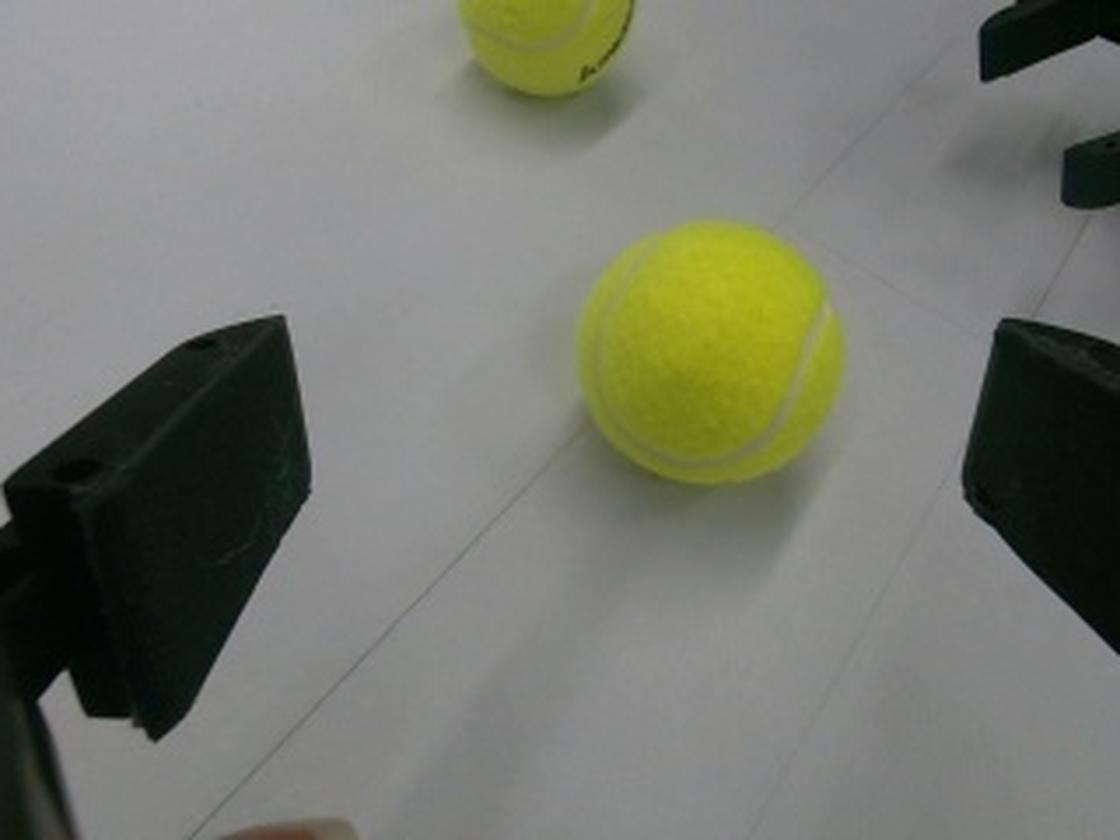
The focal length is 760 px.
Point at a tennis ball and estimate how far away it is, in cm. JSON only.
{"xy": [708, 323], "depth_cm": 16.4}
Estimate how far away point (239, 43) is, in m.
0.295
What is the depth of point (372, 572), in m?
0.182
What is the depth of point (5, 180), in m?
0.240
